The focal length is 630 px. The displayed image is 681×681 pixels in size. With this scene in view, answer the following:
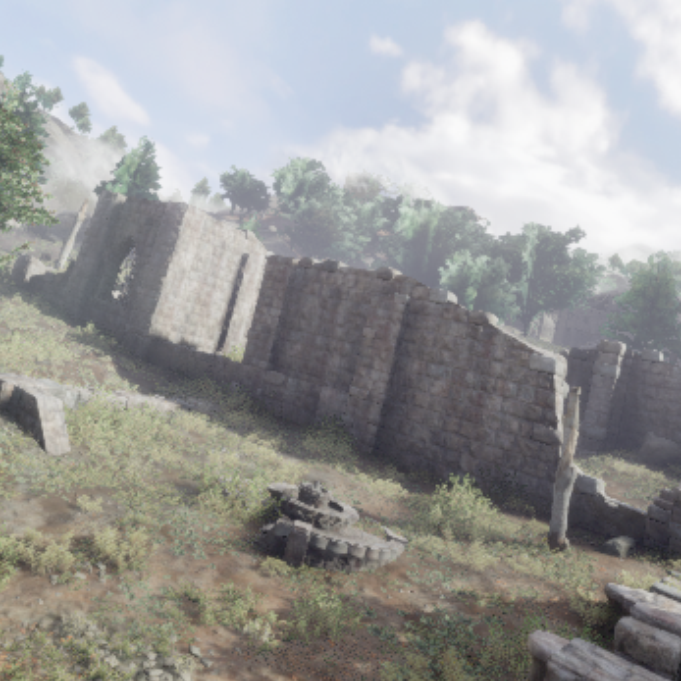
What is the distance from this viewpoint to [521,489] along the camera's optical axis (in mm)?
18806

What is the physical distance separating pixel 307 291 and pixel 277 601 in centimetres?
1377

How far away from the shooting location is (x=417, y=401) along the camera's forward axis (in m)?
20.7

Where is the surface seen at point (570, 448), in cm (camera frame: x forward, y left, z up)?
(1562, -517, -230)

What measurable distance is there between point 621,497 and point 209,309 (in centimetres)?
1812

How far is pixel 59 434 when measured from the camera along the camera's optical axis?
15.0m

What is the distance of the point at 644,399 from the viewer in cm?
2616

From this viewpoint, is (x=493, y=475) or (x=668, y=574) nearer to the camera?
(x=668, y=574)

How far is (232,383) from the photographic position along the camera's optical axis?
2396 cm

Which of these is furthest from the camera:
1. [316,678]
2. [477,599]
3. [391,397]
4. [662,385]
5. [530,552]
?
[662,385]

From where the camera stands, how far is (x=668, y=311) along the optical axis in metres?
40.5

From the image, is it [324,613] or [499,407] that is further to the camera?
[499,407]

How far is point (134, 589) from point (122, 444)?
20.7ft

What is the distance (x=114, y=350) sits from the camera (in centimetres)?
2503

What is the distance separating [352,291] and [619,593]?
12631mm

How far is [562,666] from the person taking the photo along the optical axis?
320 inches

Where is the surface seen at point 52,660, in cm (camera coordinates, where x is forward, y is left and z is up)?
(838, 364, -390)

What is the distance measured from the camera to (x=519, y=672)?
1063 centimetres

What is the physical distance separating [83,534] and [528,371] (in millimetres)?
12749

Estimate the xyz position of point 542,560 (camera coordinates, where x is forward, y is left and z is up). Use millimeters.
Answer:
(14992, -4231, -4520)

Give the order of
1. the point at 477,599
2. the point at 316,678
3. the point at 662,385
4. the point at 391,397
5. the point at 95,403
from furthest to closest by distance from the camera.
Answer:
the point at 662,385
the point at 391,397
the point at 95,403
the point at 477,599
the point at 316,678

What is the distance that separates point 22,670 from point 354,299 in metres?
16.0

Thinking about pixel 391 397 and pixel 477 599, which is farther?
pixel 391 397
